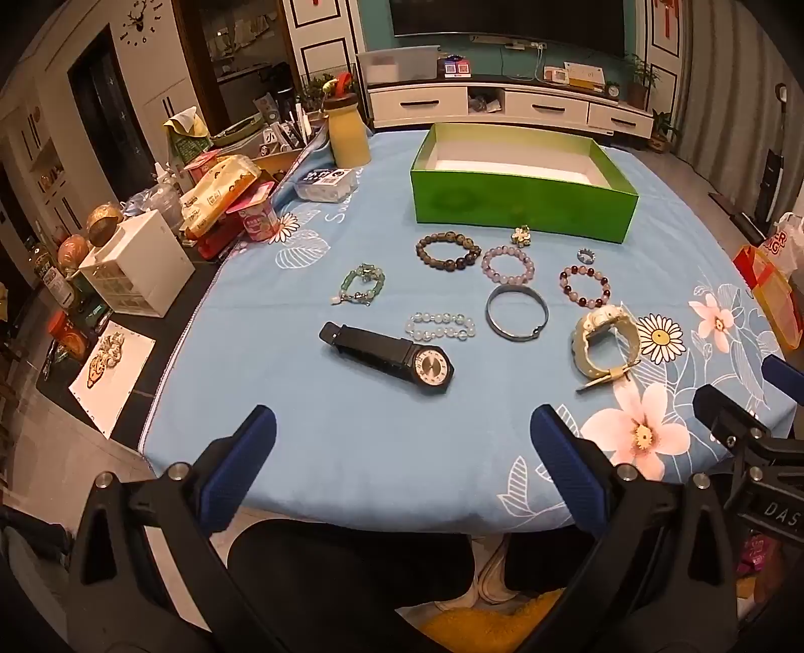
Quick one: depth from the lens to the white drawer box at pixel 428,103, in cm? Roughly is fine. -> 154
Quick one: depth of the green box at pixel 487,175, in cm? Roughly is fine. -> 30
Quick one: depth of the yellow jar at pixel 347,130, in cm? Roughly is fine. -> 46
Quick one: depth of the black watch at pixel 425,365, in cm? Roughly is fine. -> 22
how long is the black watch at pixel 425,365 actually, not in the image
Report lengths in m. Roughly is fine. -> 0.10
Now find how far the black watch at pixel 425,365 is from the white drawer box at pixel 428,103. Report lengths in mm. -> 1893
